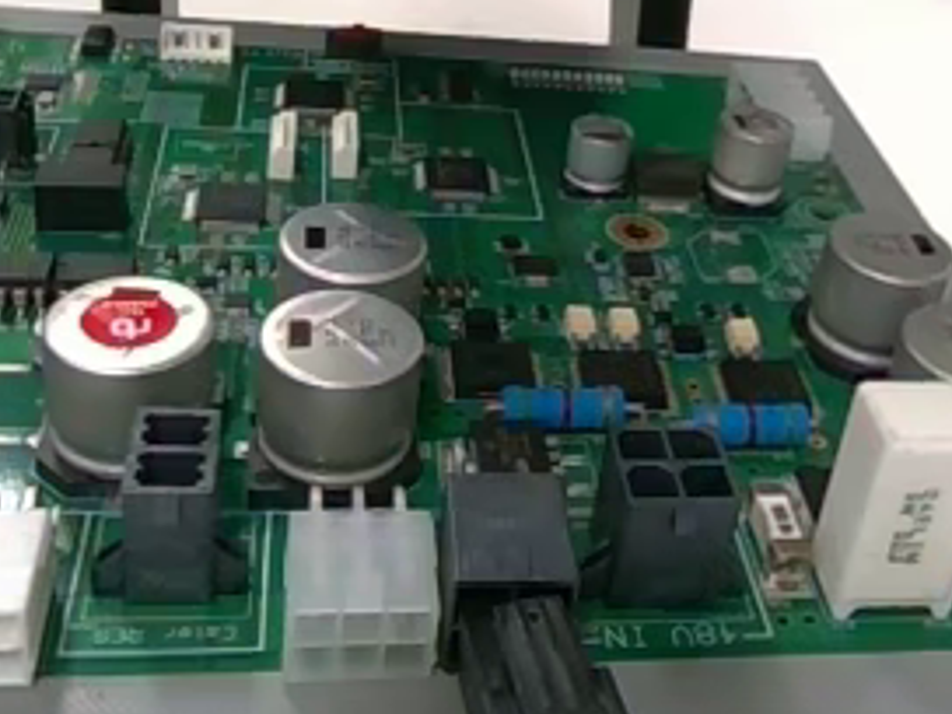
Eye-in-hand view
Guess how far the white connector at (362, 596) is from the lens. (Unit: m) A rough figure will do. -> That's 0.13m.
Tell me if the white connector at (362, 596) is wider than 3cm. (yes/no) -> No
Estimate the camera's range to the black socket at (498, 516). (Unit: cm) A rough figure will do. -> 13cm, roughly.
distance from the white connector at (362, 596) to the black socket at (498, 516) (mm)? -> Just about 15mm.
